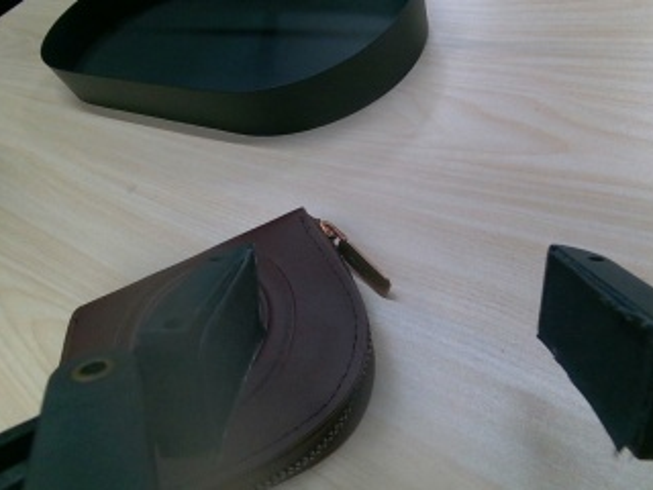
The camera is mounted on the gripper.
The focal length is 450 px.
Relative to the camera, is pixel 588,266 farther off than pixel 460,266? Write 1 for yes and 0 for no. 0
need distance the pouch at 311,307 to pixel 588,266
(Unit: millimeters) approx. 86mm
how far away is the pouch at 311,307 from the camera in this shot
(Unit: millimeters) approx. 146mm
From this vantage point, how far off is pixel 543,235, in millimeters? approx. 160mm
